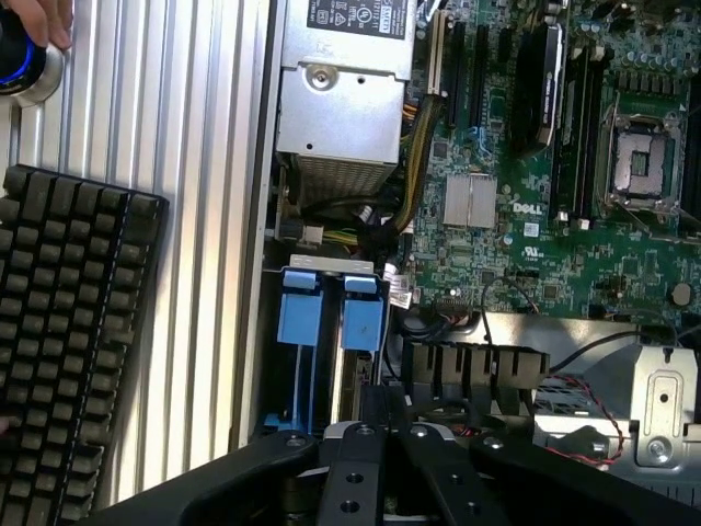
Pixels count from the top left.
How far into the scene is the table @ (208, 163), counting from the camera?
approx. 383 millimetres
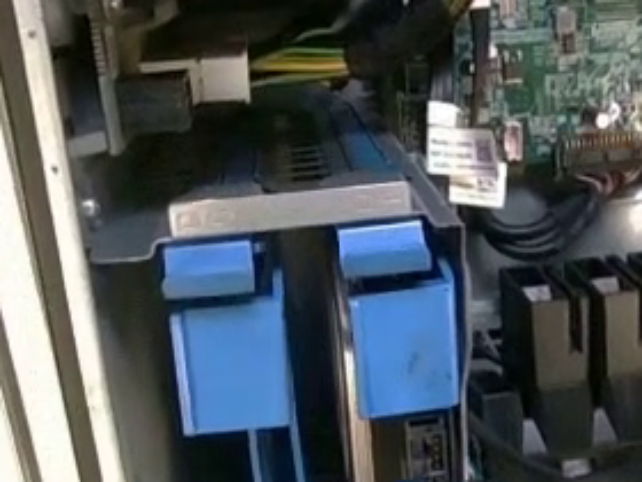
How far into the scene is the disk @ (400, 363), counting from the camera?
approx. 179 millimetres
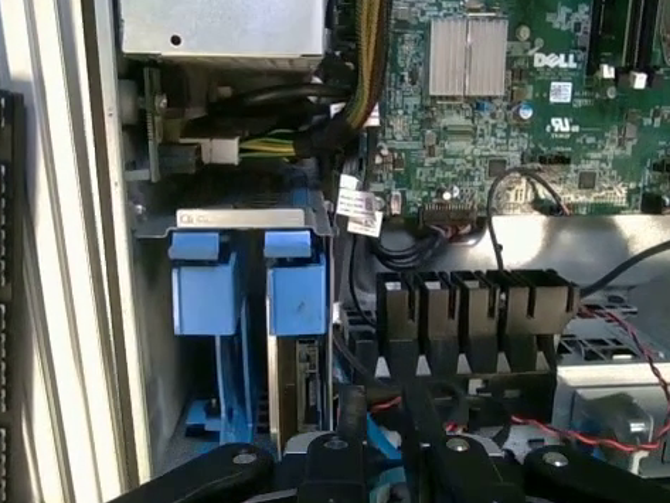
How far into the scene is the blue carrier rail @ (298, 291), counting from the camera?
approx. 206 millimetres
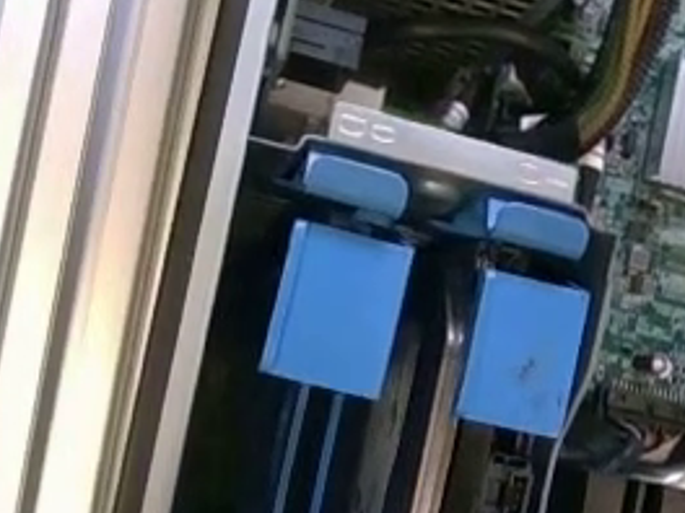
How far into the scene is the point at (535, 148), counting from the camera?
approx. 253 millimetres
